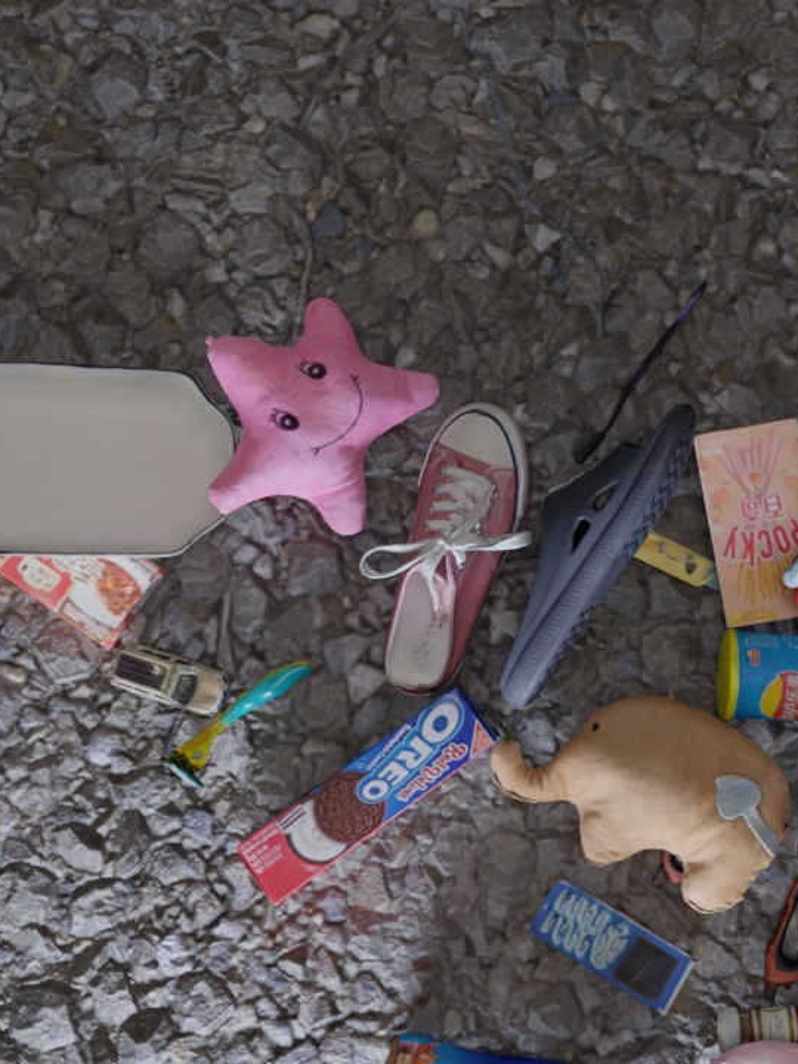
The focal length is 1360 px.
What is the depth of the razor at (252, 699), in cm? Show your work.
Edge pixels: (299, 661), (183, 782)
True size across the view: about 13.1 cm
Apparent size = sqrt((299 - 183)^2 + (782 - 661)^2) = 168 px
Distance from the camera = focal length * true size / apparent size = 1360 * 13.1 / 168 = 106.0 cm
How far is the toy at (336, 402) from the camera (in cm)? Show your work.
Edge pixels: (329, 298), (329, 527)
True size across the view: about 17.9 cm
Apparent size = 527 - 298 = 229 px
Distance from the camera = focal length * true size / apparent size = 1360 * 17.9 / 229 = 106.3 cm
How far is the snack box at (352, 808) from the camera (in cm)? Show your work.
Edge pixels: (254, 876), (479, 712)
True size across the view: about 21.3 cm
Apparent size = sqrt((479 - 254)^2 + (876 - 712)^2) = 278 px
Distance from the camera = focal length * true size / apparent size = 1360 * 21.3 / 278 = 104.2 cm
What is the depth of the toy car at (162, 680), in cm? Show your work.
Edge pixels: (112, 660), (226, 698)
True size across the view: about 9.4 cm
Apparent size = sqrt((226 - 112)^2 + (698 - 660)^2) = 120 px
Distance from the camera = focal length * true size / apparent size = 1360 * 9.4 / 120 = 106.5 cm
